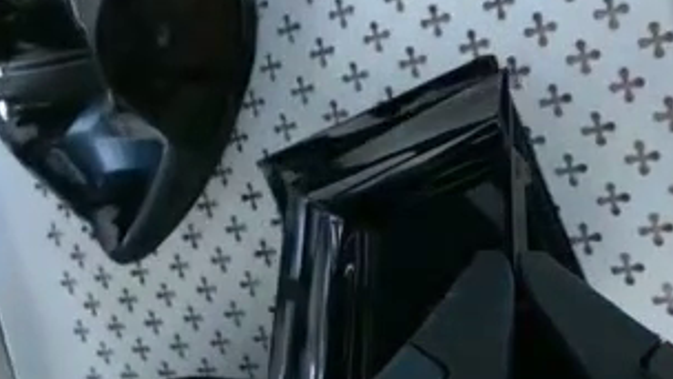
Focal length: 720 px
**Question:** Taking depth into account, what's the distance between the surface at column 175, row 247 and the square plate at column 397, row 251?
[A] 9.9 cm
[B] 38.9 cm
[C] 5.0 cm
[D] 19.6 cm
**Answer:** A

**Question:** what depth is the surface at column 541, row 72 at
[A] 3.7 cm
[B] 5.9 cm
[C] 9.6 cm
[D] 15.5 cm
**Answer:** D

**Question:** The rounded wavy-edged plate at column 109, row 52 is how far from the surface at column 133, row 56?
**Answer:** 0.5 cm

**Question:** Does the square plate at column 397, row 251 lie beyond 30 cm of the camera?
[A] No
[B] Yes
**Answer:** A

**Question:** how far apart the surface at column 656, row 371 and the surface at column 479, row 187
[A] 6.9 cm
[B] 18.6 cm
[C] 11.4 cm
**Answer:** A

